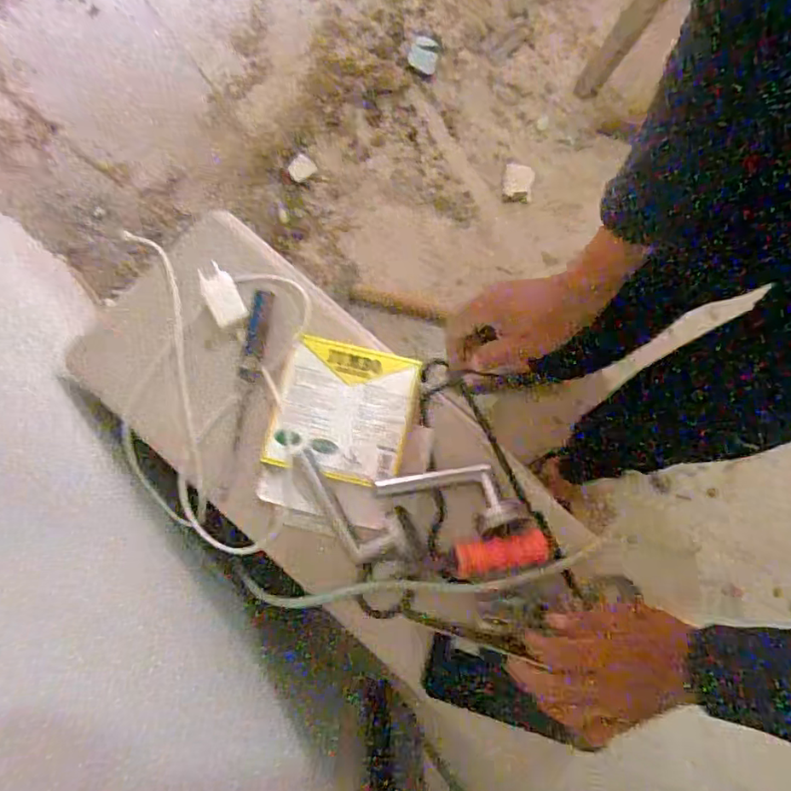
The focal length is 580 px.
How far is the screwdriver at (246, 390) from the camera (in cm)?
57.9
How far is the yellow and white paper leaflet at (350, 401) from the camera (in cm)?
58.5
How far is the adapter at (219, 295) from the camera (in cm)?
60.2
